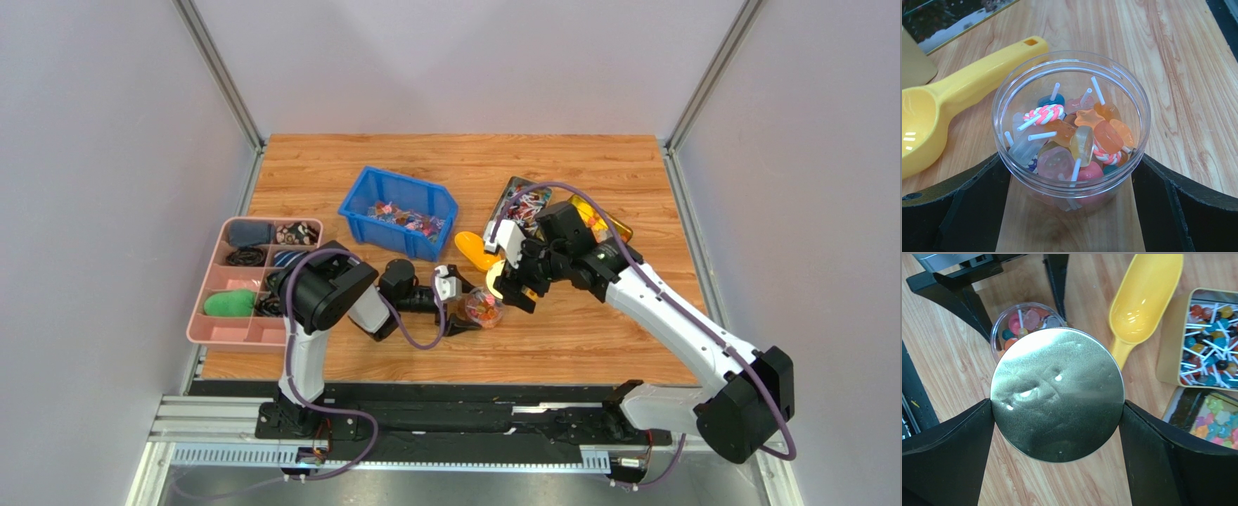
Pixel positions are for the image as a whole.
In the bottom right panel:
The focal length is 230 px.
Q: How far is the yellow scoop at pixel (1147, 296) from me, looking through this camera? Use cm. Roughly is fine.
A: 27 centimetres
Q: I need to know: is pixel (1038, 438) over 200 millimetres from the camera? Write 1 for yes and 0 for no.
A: 0
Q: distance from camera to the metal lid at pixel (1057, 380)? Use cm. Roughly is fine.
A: 13 centimetres
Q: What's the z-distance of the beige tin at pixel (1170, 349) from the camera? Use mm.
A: 287 millimetres
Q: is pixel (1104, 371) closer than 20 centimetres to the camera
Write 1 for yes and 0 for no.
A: 1
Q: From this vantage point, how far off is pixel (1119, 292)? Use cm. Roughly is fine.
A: 26 centimetres
